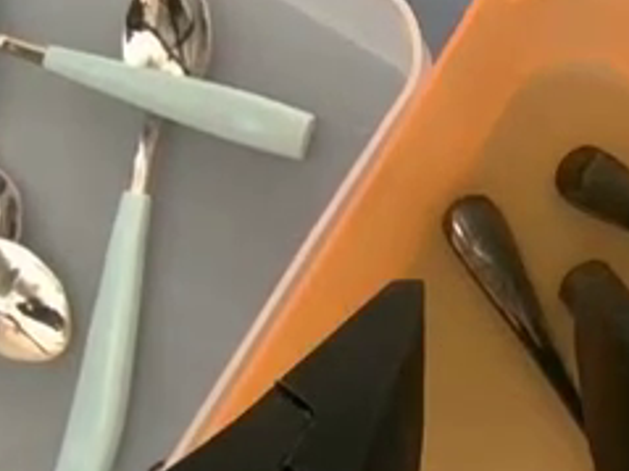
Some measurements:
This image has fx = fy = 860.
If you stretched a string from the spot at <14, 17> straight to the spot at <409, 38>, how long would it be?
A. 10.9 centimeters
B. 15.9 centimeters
B. 15.9 centimeters
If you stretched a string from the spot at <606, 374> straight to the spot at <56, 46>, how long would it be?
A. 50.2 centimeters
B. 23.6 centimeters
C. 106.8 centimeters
B. 23.6 centimeters
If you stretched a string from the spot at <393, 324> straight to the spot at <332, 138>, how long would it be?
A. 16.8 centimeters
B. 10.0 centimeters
A. 16.8 centimeters
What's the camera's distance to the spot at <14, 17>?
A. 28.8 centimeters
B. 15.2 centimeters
A. 28.8 centimeters
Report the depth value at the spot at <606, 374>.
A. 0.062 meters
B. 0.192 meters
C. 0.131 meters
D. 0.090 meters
D. 0.090 meters
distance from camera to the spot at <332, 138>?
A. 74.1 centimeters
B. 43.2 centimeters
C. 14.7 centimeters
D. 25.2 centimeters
D. 25.2 centimeters
